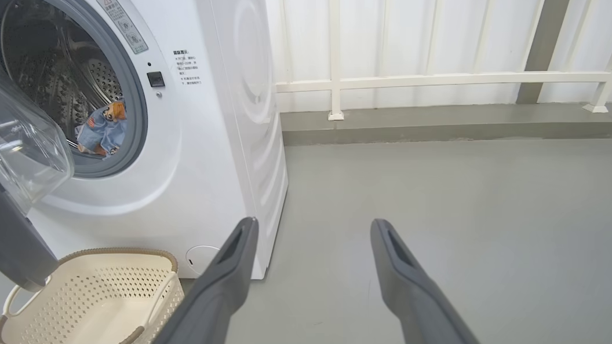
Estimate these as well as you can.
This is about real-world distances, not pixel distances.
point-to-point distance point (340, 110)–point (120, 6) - 932 millimeters
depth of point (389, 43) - 1141 millimeters
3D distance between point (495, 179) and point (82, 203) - 1090 millimeters
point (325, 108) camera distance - 1279 millimeters
